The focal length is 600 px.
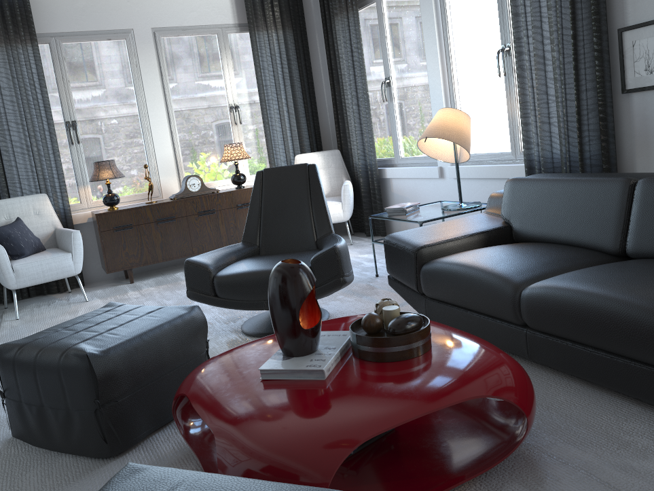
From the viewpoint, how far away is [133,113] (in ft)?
17.0

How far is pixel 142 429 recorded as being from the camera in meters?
2.10

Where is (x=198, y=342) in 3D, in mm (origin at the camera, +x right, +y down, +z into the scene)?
(-501, 378, 2359)

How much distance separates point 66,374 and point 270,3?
441 cm

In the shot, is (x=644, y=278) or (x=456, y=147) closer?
(x=644, y=278)

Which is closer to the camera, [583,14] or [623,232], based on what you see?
[623,232]

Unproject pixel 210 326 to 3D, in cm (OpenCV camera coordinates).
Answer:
(-65, 45, 337)

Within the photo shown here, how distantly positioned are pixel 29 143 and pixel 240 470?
4.16 meters

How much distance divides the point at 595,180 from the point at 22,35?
430 cm

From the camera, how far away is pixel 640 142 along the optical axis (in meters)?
3.07

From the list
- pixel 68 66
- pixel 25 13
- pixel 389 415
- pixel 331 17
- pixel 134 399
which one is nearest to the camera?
pixel 389 415

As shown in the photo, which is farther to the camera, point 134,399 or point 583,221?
point 583,221

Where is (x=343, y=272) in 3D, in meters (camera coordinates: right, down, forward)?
(0.08, 0.13, 2.84)

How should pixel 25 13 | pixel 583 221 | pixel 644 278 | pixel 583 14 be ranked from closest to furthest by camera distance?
pixel 644 278, pixel 583 221, pixel 583 14, pixel 25 13

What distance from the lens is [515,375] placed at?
1652mm

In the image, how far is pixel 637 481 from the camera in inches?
59.5

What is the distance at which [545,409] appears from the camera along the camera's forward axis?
1930mm

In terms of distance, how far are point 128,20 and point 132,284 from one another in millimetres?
2252

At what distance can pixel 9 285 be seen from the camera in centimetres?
415

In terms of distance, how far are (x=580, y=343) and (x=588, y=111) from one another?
1.68m

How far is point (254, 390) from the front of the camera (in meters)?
1.67

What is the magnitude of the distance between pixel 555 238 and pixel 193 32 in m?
3.90

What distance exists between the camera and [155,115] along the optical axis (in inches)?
207
